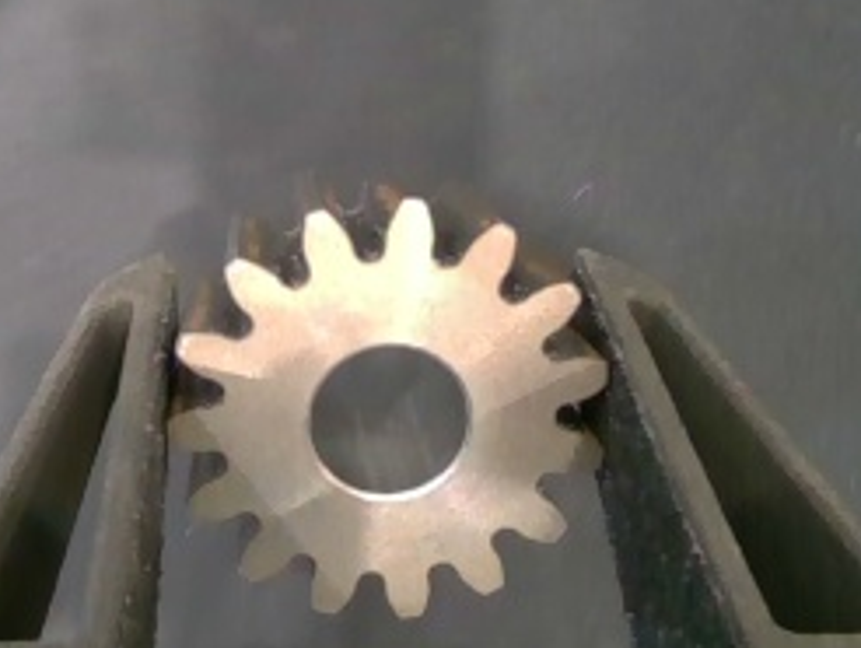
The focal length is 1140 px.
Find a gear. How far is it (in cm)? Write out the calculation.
Pixel: (400, 302)
Edge pixels: (380, 575), (397, 207)
Size in the image = sqrt((397 - 380)^2 + (575 - 207)^2) = 368 px
True size: about 3.7 cm
Distance from the camera = focal length * true size / size in the image = 1140 * 3.7 / 368 = 11.5 cm
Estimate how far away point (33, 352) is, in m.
0.178
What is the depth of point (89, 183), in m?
0.170
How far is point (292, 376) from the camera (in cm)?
10.6
